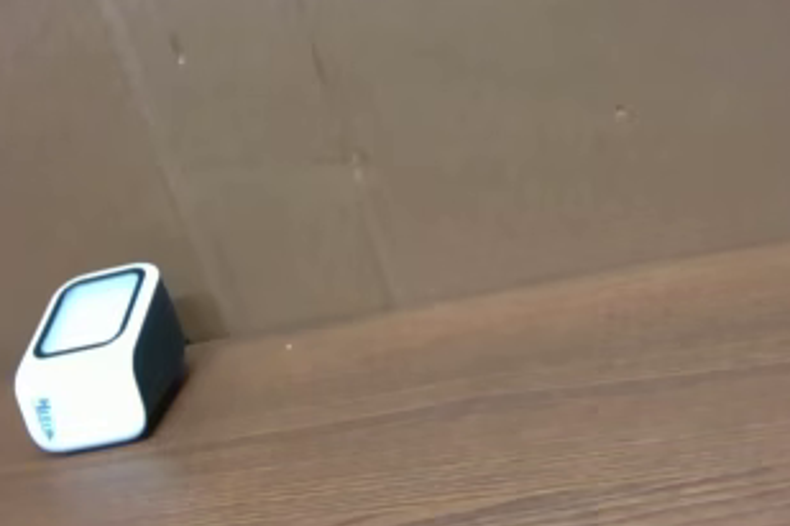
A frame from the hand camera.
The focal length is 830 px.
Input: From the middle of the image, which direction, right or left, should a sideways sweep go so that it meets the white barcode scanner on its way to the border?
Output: Left
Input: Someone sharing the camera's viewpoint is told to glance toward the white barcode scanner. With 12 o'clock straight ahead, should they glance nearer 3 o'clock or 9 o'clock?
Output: 9 o'clock
